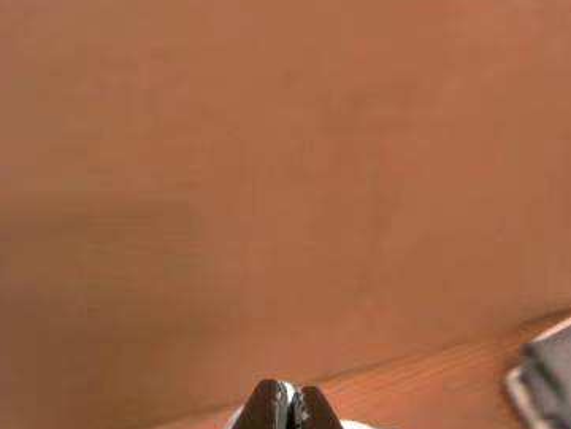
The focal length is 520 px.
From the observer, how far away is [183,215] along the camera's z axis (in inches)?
15.48

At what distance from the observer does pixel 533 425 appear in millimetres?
669

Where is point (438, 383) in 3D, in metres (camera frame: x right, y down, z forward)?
(0.217, 0.240, 0.722)

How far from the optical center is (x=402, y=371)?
73.3 centimetres

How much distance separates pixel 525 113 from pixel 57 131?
0.39 meters

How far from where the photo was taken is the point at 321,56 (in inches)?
13.35

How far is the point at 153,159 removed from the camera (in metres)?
0.35

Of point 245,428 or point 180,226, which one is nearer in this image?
point 245,428

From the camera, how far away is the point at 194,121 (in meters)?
0.34

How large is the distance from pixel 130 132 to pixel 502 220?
1.413 ft

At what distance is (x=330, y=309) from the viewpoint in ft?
1.89

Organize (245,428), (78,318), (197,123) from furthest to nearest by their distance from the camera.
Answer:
(78,318) → (197,123) → (245,428)

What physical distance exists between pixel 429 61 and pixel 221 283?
257 millimetres

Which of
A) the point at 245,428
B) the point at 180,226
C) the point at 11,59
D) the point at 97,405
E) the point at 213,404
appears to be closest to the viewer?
the point at 245,428

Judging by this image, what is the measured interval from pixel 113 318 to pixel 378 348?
0.38m

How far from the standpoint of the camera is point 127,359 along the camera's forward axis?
0.50m

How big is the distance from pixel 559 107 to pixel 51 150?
436mm

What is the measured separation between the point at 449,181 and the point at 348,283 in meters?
0.15

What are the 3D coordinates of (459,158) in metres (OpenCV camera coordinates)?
(0.161, -0.052, 0.475)

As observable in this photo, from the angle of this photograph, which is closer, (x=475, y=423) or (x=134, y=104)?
(x=134, y=104)

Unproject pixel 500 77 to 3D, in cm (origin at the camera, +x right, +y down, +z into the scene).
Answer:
(17.7, -11.3, 42.2)

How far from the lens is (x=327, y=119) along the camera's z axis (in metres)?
0.38

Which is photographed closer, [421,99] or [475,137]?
[421,99]
